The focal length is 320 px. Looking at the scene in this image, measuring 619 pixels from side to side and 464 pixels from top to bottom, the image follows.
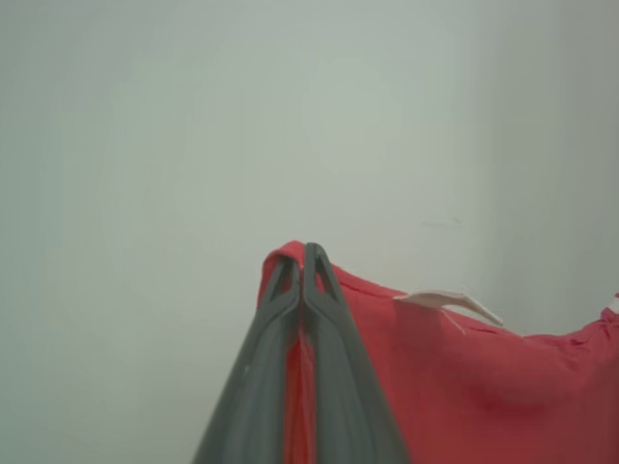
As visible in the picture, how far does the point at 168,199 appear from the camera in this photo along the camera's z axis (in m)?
0.41

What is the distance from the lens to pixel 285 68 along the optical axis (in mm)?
470

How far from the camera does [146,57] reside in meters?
0.42

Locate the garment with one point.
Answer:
(496,386)

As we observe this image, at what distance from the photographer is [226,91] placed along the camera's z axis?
446 mm

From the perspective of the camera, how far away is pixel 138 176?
39.9 centimetres

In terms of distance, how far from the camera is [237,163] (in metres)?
0.44

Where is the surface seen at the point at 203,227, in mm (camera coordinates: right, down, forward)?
(-145, -5, 419)

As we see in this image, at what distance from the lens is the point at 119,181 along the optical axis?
39.2 centimetres

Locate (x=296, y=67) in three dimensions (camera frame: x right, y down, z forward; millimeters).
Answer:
(-19, -247, 474)

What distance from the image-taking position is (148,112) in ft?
1.36
